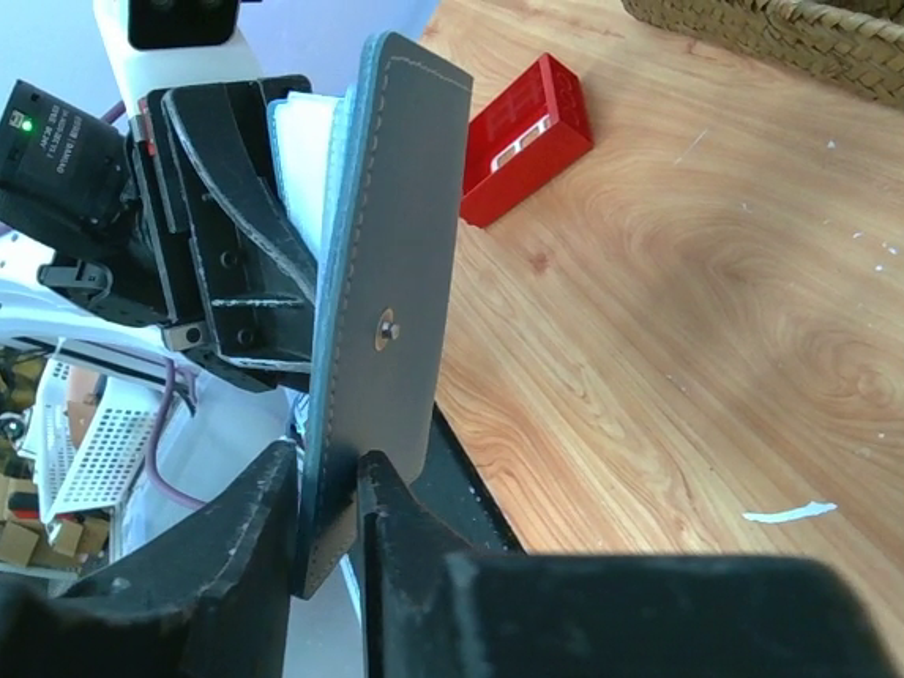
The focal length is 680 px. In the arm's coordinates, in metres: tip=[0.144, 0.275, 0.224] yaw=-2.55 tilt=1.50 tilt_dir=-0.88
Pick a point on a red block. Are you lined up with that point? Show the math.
Red block: at (529, 137)
Going straight down, the gripper lands at: (783, 600)
Gap right in the picture ≈ -0.045 m
Gap up in the picture ≈ 0.289 m
Picture right, in the arm's axes = (cos(yaw), sin(yaw)) = (cos(-2.55), sin(-2.55)) = (-0.830, -0.558)
Picture up, in the arm's axes = (-sin(yaw), cos(yaw)) = (0.558, -0.830)
Move = gap right * picture right + gap up * picture up = -0.045 * (-0.830, -0.558) + 0.289 * (0.558, -0.830) = (0.199, -0.215) m
Goal = tip + move = (0.144, 0.275) + (0.199, -0.215) = (0.343, 0.060) m
Distance to move = sqrt(0.199^2 + (-0.215)^2) = 0.293 m
Lined up (within 0.02 m)? 0.293 >= 0.02, so no
